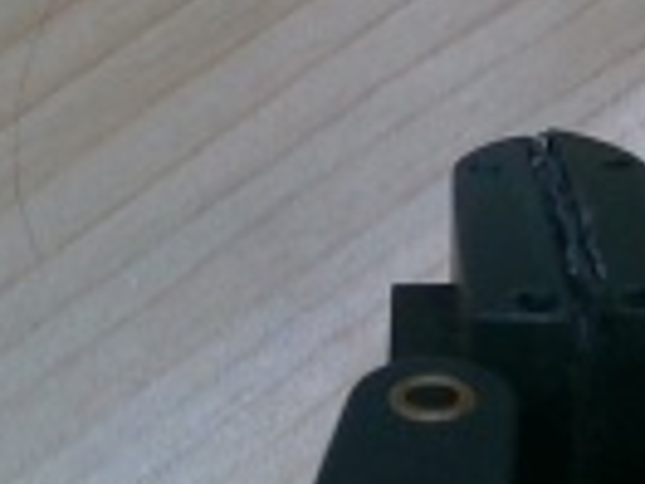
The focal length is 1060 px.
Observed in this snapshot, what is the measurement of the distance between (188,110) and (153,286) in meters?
0.03

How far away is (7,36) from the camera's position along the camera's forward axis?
15.6cm

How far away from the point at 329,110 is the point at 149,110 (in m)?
0.03

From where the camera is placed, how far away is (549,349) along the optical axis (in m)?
0.08

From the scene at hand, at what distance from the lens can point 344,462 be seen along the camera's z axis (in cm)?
6.7

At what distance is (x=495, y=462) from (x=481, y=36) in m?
0.10

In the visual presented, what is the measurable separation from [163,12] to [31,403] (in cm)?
5.7

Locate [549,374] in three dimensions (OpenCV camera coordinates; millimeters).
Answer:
(17, 10, 77)

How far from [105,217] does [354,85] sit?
39 mm

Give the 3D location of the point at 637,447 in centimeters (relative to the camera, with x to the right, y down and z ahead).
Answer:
(2.3, 1.5, 7.7)

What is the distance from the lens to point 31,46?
0.15 meters

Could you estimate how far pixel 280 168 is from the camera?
14.6 centimetres

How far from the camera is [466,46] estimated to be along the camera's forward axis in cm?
14.9

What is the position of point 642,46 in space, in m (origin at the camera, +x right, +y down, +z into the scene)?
(0.046, -0.028, 0.147)

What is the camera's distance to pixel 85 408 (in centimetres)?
14.0

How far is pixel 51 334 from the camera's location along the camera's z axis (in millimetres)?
143

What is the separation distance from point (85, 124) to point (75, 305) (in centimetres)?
2.6

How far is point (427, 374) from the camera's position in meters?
0.07
